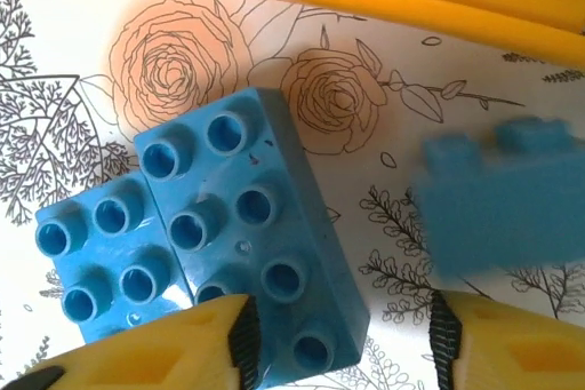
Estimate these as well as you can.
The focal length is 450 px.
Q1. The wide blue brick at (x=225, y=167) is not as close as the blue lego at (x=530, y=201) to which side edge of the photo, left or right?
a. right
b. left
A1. a

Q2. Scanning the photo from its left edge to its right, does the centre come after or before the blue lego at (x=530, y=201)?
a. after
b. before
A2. b

